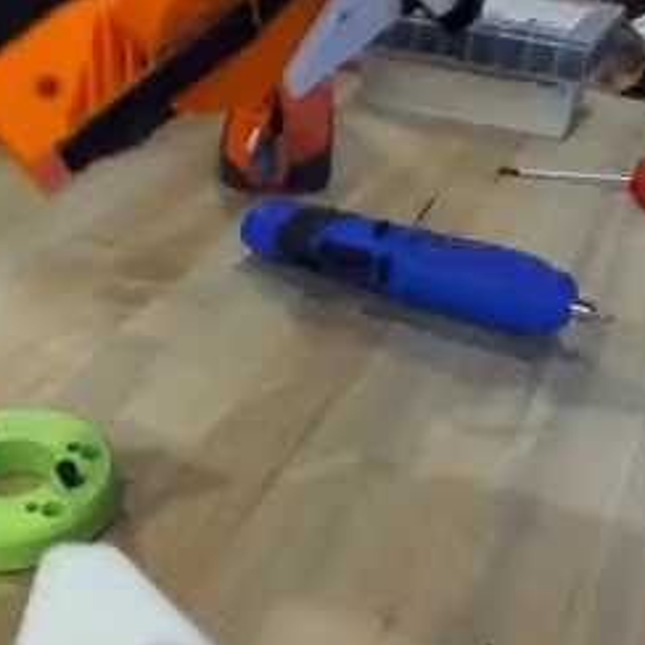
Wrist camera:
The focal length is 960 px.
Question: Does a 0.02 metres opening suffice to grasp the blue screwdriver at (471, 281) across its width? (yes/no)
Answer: No

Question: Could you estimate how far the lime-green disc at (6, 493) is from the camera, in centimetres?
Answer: 42.1 centimetres.

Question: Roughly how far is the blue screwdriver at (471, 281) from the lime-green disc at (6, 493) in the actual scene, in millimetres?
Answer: That's roughly 273 millimetres.

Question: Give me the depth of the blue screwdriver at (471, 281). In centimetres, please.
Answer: Approximately 53.2 centimetres.

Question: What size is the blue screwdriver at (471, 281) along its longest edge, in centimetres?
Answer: 22.1 centimetres end to end.

